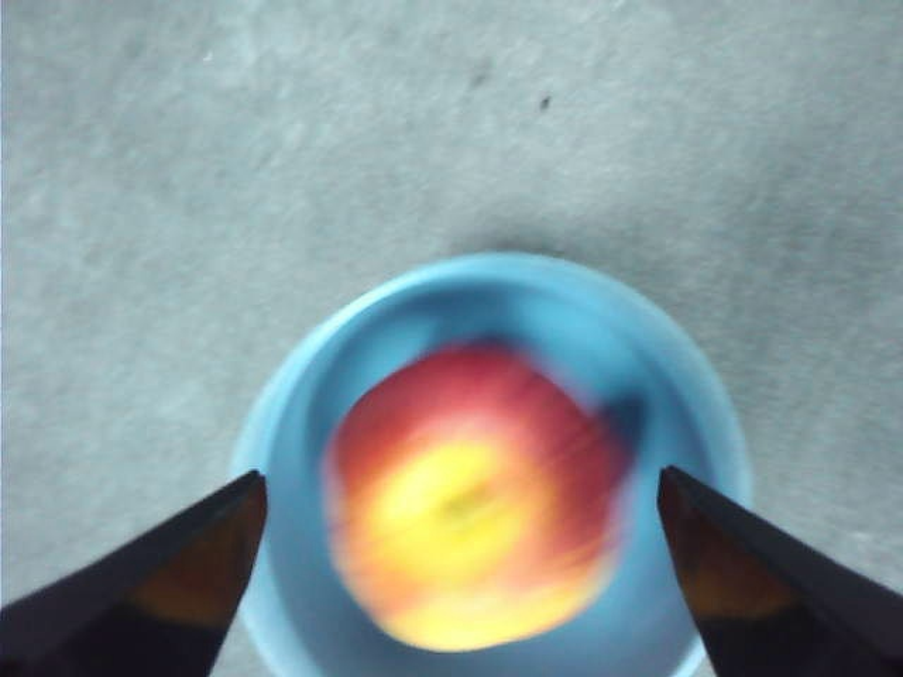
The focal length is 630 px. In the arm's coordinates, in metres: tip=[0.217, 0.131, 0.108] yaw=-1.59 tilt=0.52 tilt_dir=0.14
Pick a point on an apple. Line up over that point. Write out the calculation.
Apple: at (471, 478)
Spot straight below the gripper: (475, 479)
Error right in the image ~ -0.001 m
Error up in the image ~ 0.000 m
Image right, in the arm's axes = (cos(yaw), sin(yaw)) = (cos(-1.59), sin(-1.59)) = (-0.019, -1.000)
Image up, in the arm's axes = (-sin(yaw), cos(yaw)) = (1.000, -0.019)
Move = error right * image right + error up * image up = -0.001 * (-0.019, -1.000) + 0.000 * (1.000, -0.019) = (0.000, 0.001) m
Goal = tip + move = (0.217, 0.131) + (0.000, 0.001) = (0.217, 0.132) m
Length of the move = sqrt(0.000**2 + 0.001**2) = 0.001 m
Lined up before the move (within 0.02 m)? 0.001 < 0.02, so yes
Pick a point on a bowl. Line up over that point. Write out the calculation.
Bowl: at (600, 339)
Spot straight below the gripper: (475, 479)
Error right in the image ~ 0.033 m
Error up in the image ~ 0.037 m
Image right, in the arm's axes = (cos(yaw), sin(yaw)) = (cos(-1.59), sin(-1.59)) = (-0.019, -1.000)
Image up, in the arm's axes = (-sin(yaw), cos(yaw)) = (1.000, -0.019)
Move = error right * image right + error up * image up = 0.033 * (-0.019, -1.000) + 0.037 * (1.000, -0.019) = (0.036, -0.034) m
Goal = tip + move = (0.217, 0.131) + (0.036, -0.034) = (0.253, 0.097) m
Length of the move = sqrt(0.036**2 + (-0.034)**2) = 0.050 m
Lined up before the move (within 0.02 m)? 0.050 >= 0.02, so no
